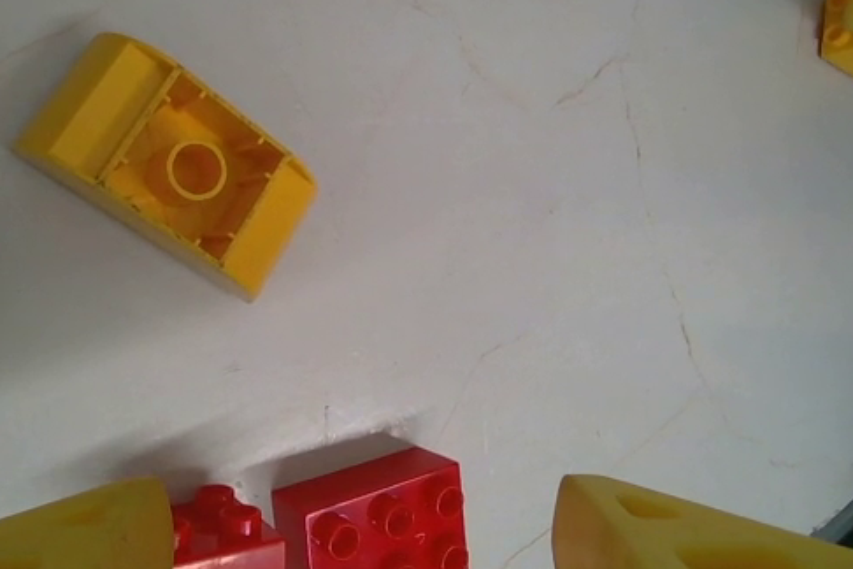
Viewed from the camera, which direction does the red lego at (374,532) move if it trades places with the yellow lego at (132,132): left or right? left
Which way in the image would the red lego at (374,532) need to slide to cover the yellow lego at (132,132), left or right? left
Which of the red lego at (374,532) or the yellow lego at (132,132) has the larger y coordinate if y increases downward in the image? the red lego
